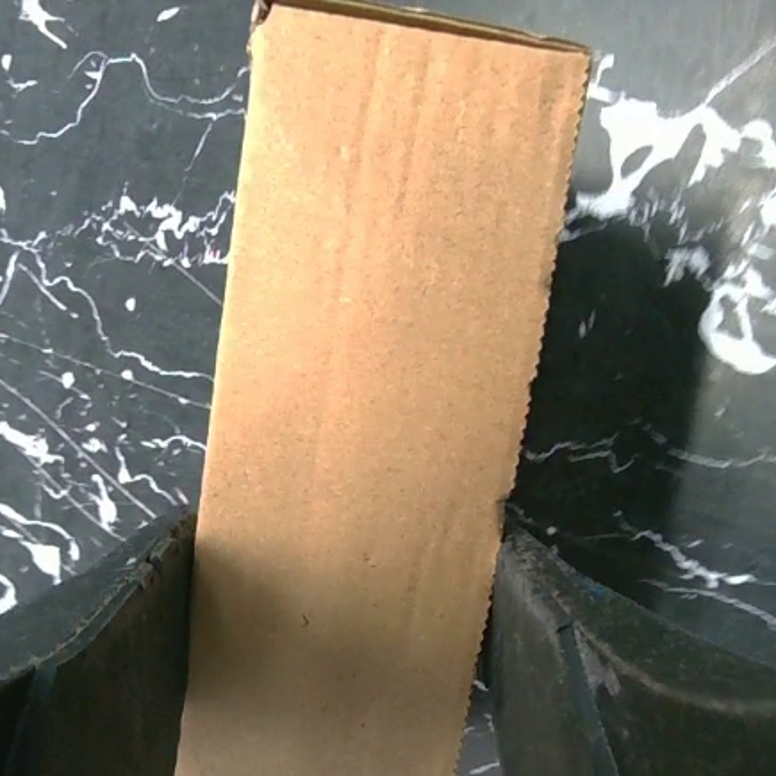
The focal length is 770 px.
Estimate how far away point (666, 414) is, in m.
0.19
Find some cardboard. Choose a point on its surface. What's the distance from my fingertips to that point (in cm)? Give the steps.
Where the fingertips would meet: pixel (337, 527), depth ≈ 14.9 cm
Cardboard: pixel (412, 107), depth ≈ 11.4 cm
Forward = object depth − fingertip depth = 11.4 − 14.9 = -3.5 cm
Right of the fingertips ≈ 1.2 cm
Down from the fingertips ≈ -6.6 cm
Distance = √(forward² + right² + down²) = √((-3.5)² + 1.2² + (-6.6)²) = 7.6 cm
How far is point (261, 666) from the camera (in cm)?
12.9
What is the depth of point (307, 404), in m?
0.12
